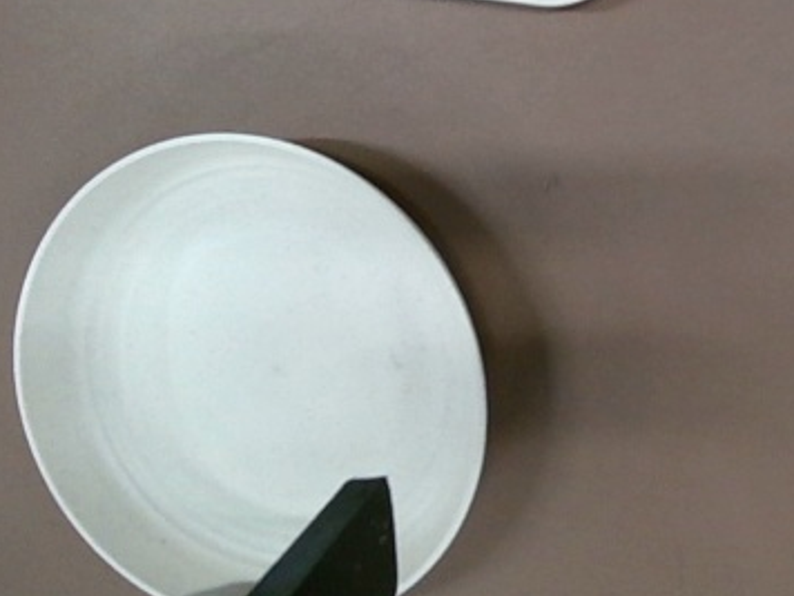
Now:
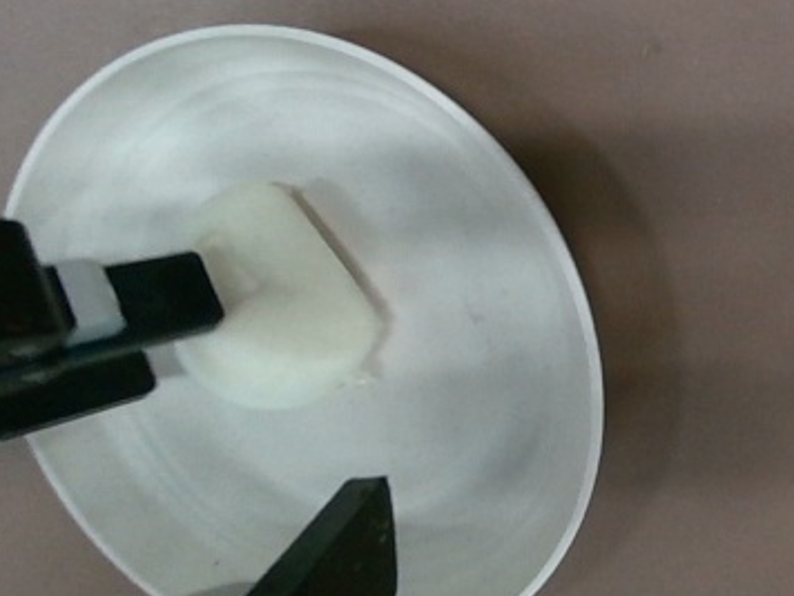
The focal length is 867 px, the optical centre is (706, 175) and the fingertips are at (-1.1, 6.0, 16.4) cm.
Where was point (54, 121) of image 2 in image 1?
[78, 196]
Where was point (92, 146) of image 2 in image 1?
[103, 217]
